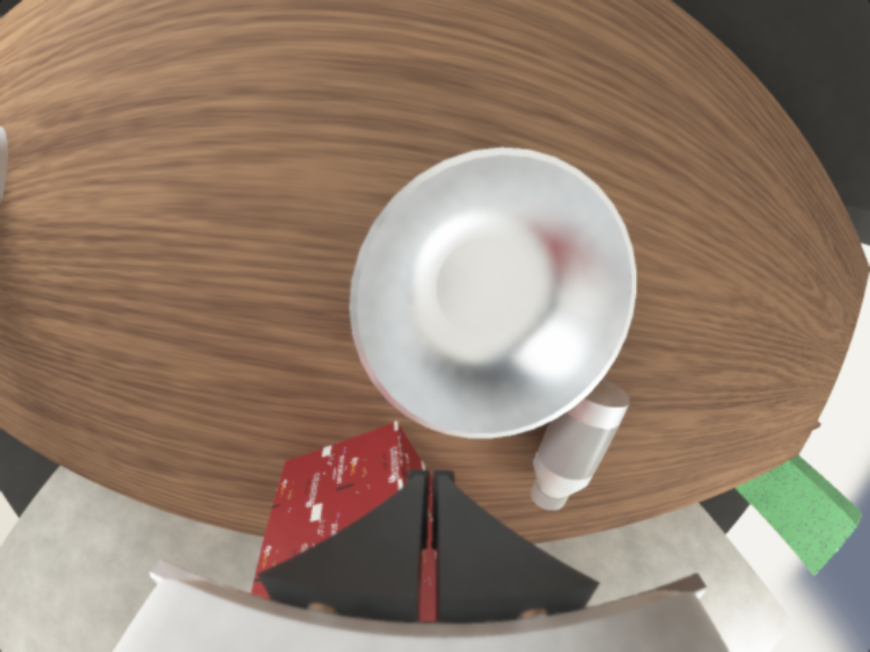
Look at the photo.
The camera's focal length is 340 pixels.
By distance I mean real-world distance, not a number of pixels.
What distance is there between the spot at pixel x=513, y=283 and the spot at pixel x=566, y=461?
Approximately 0.119 m
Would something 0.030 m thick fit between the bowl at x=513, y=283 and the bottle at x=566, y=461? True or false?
False
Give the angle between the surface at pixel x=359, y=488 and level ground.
Approximately 90°
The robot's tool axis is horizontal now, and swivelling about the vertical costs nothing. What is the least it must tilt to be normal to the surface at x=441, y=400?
Approximately 28°
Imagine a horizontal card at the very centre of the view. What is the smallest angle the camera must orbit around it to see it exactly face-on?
Approximately 22°
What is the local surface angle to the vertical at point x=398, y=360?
Approximately 32°
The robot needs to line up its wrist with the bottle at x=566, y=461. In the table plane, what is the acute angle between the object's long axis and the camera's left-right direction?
Approximately 80°
